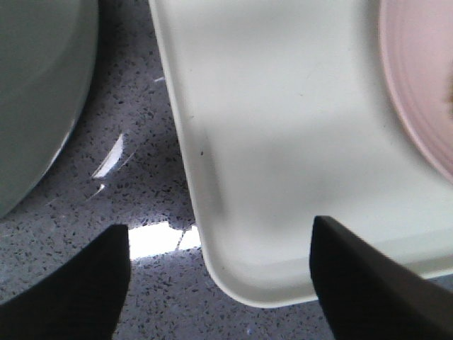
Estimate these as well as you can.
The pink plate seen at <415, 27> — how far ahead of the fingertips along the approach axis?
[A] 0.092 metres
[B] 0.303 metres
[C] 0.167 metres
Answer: A
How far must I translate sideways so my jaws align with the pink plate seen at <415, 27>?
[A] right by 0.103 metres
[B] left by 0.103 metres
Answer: A
